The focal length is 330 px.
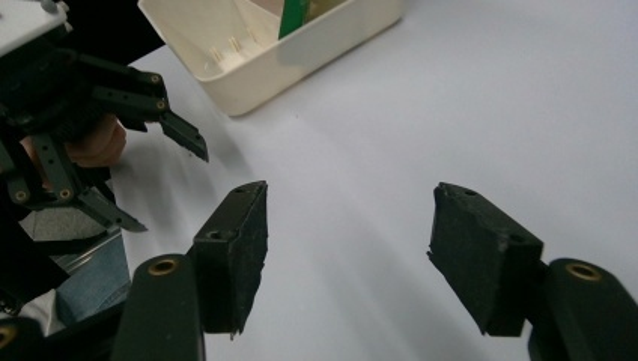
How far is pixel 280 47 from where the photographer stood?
0.275 metres

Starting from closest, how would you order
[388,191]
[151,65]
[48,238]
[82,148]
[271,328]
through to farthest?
[271,328] < [388,191] < [82,148] < [151,65] < [48,238]

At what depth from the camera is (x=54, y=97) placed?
214mm

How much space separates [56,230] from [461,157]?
1.627m

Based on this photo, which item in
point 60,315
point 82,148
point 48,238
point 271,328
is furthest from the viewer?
point 48,238

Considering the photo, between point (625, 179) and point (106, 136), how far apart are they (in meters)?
0.338

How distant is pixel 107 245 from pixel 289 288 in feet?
0.982

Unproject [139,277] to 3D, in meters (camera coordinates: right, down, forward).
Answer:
(-0.035, 0.019, 0.063)

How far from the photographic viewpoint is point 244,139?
29.1cm

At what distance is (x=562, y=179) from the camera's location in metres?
0.183

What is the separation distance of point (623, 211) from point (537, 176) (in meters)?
0.040

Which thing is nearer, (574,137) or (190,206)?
(574,137)

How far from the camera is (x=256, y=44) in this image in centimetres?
38.9

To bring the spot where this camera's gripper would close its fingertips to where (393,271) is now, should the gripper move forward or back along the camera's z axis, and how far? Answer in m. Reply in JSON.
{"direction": "forward", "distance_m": 0.068}

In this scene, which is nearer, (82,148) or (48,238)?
(82,148)

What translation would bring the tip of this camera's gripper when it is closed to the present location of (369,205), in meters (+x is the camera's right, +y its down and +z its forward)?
(0.024, 0.010, 0.099)

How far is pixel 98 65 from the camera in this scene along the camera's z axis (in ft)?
0.735

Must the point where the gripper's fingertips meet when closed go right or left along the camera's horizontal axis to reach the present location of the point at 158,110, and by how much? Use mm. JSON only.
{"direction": "left", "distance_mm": 119}

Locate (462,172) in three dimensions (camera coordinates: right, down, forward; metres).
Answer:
(0.091, -0.005, 0.206)

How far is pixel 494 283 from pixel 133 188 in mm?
304

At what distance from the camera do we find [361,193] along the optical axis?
218mm

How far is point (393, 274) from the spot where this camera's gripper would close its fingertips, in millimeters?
86

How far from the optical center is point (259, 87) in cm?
29.2

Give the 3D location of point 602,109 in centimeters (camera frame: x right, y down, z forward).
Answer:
(17.9, -4.5, 20.4)

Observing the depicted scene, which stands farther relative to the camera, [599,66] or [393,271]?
[599,66]

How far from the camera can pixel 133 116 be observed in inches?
8.99

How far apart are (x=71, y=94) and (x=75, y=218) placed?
1425 mm
